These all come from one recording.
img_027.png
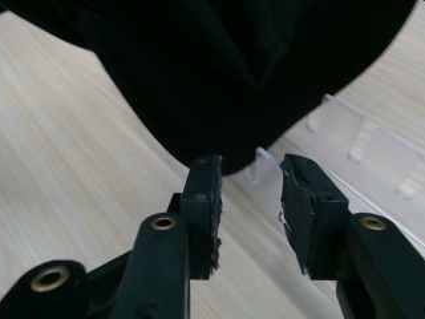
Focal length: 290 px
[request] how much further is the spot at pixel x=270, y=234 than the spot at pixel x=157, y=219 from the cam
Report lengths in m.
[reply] 0.136 m.
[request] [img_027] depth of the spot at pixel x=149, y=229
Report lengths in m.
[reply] 0.068 m.
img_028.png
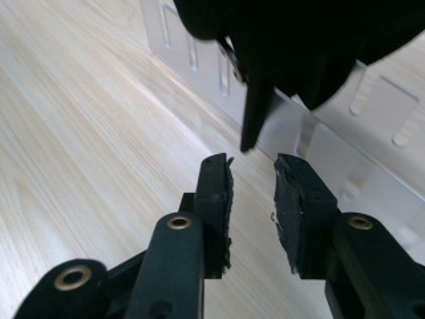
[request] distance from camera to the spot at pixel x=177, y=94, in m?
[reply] 0.266 m.
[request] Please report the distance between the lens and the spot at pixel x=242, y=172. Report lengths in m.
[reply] 0.224 m.
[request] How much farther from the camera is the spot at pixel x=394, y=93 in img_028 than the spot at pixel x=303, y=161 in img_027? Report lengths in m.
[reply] 0.086 m.
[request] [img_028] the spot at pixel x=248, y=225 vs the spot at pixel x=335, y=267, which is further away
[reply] The spot at pixel x=248, y=225.
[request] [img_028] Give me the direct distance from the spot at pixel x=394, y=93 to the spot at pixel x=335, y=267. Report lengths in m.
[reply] 0.158 m.
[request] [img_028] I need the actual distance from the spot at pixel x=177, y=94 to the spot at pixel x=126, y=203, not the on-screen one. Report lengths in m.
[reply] 0.111 m.
